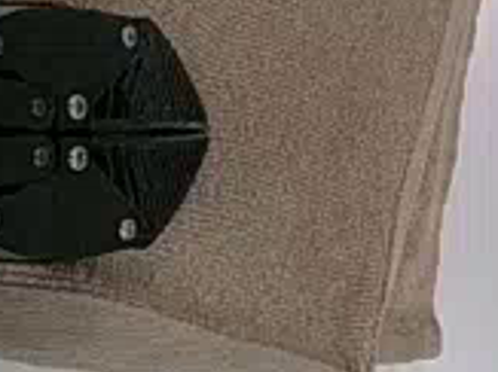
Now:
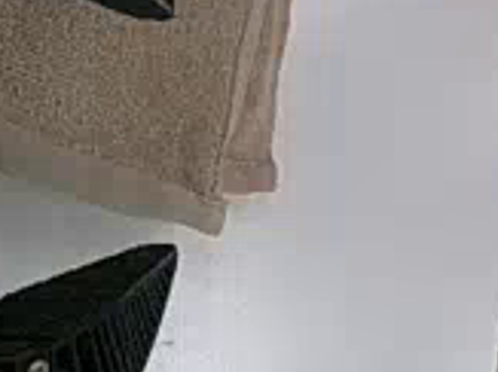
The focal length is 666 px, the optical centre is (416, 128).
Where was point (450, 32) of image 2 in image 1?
out of view
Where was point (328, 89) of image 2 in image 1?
[486, 201]
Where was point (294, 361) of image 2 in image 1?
out of view
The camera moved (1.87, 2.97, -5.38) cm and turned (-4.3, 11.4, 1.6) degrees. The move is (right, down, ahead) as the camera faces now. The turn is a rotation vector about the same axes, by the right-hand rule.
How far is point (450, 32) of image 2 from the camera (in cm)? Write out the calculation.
Match in image 1: out of view, so can't triangulate
Depth by eye ~ 43.4 cm
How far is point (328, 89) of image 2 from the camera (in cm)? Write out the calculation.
Match in image 1: (486, 201)
Lens distortion: small
Without the rotation = (486, 201) rotated by (4.3, -11.4, -1.6) degrees = (354, 150)
Disparity in y = 150 - 89 = 61 px
Pixels from centre = 150 - 128 = 22 px
Depth = (focal length * move down - pixels from centre * move ahead) / disparity = (666 * 2.97 - 22 * (-5.38)) / 61 = (1978.02 - (-118.36)) / 61 = 2096.38 / 61 = 34.4 cm
